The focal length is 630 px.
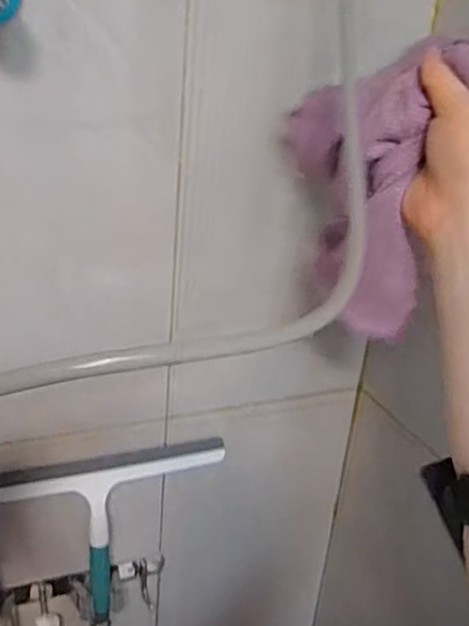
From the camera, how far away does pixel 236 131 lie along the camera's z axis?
1.683 feet

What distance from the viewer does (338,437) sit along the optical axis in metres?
0.710

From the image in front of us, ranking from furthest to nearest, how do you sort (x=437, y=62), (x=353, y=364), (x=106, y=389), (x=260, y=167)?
(x=353, y=364) → (x=106, y=389) → (x=260, y=167) → (x=437, y=62)

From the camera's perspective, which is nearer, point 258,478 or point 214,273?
point 214,273

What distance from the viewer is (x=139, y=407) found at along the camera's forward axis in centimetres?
59.8

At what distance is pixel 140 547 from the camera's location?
26.40 inches

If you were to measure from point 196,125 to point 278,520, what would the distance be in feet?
1.494

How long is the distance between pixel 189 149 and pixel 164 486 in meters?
0.343

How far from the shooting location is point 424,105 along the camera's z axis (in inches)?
16.36

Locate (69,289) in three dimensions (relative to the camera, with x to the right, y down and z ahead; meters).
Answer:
(-0.138, -0.020, 0.508)

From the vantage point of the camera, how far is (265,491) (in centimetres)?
70.3

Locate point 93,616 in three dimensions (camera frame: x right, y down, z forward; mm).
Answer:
(-147, 313, 636)

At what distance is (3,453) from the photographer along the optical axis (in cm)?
53.9

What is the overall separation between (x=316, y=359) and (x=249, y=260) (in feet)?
0.477

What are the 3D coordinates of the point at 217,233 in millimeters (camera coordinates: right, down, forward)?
(-16, -69, 543)

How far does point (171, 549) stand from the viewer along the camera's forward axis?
2.259ft

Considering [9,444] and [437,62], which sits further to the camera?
[9,444]

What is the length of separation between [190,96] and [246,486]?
16.24 inches

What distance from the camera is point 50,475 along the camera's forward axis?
0.566 meters

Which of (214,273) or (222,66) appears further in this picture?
(214,273)

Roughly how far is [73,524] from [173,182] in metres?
0.361

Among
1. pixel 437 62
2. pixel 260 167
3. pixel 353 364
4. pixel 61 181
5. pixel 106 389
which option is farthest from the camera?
pixel 353 364

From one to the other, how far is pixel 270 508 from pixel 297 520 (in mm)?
50
